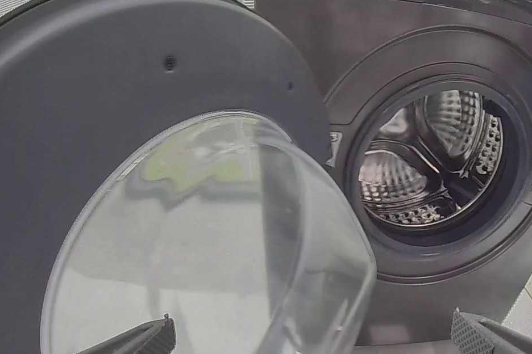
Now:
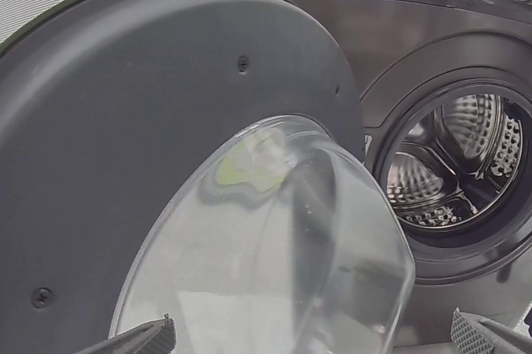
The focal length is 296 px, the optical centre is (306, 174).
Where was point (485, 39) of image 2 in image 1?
[458, 34]
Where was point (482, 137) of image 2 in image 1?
[467, 135]
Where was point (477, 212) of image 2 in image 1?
[458, 210]
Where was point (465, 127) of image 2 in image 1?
[451, 126]
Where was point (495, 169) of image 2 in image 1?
[480, 168]
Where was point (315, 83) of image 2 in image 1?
[262, 79]
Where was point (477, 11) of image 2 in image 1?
[448, 5]
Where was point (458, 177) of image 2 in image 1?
[442, 176]
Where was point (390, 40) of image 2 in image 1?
[358, 37]
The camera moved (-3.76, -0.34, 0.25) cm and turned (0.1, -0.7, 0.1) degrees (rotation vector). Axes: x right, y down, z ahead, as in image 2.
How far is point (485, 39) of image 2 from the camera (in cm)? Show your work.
Same point in image 1: (458, 34)
Lens distortion: too large to triangulate
Depth ≈ 34.8 cm
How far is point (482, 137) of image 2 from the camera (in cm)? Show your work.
Same point in image 1: (467, 135)
Lens distortion: too large to triangulate
Depth ≈ 73.4 cm
